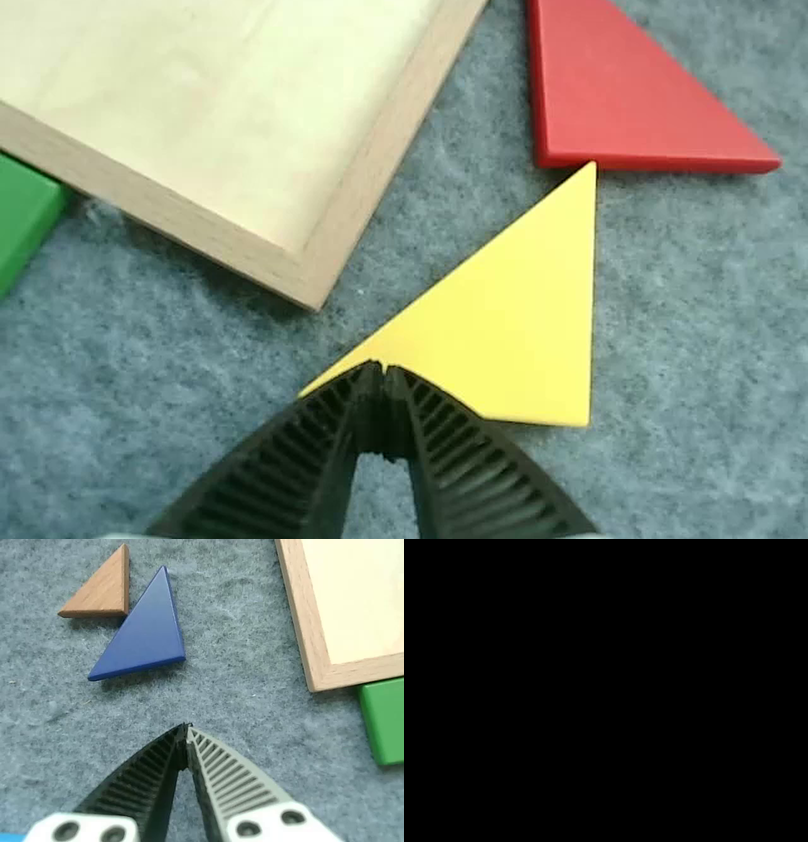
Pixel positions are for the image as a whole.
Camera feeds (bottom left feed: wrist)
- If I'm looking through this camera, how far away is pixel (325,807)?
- ~12.7 centimetres.
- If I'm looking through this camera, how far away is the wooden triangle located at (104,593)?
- ~13.7 centimetres.
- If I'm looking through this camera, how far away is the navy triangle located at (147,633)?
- ~13.3 centimetres.
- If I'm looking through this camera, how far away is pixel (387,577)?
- ~13.0 centimetres.
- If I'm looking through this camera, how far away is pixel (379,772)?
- ~12.6 centimetres.
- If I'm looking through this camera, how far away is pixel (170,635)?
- ~13.3 centimetres.
